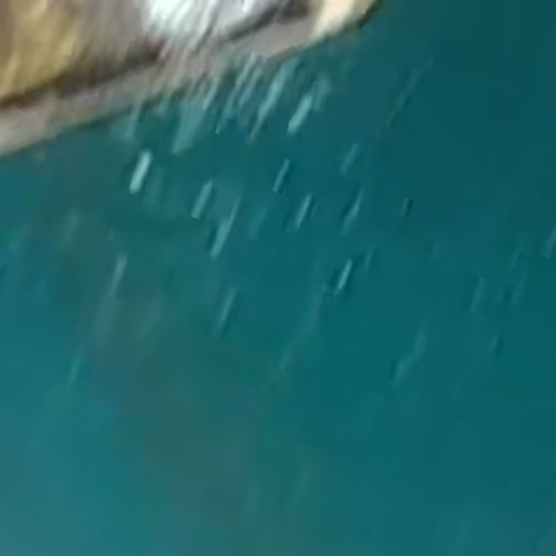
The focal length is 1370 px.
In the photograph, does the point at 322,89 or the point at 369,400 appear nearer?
the point at 369,400

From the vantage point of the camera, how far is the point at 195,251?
35.0 centimetres

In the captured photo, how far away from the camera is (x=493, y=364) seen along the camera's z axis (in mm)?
344

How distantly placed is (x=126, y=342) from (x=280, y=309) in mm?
39

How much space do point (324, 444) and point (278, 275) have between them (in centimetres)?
4.9

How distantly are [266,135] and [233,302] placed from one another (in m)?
0.059

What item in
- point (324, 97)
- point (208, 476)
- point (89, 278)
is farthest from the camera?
point (324, 97)

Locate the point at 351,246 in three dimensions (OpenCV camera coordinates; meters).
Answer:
(0.019, -0.008, 0.357)

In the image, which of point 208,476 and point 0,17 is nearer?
point 208,476

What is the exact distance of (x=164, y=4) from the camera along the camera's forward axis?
0.386 metres

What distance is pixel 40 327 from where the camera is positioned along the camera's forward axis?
0.334 metres

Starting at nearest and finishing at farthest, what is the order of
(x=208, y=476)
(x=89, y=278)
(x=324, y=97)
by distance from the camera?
(x=208, y=476), (x=89, y=278), (x=324, y=97)

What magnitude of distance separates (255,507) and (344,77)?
13.9cm

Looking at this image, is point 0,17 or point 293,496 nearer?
point 293,496

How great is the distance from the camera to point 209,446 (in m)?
0.315

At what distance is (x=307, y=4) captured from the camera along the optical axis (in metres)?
0.402

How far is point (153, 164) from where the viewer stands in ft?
1.208

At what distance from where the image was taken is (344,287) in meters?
0.349

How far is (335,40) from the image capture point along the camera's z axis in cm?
39.7

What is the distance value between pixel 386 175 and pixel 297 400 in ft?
0.257

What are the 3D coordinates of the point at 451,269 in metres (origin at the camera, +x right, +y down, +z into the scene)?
(0.046, -0.002, 0.360)

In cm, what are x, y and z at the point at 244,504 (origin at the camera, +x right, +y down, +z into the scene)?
(-0.8, 5.1, 30.8)

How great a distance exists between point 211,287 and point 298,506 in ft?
0.207
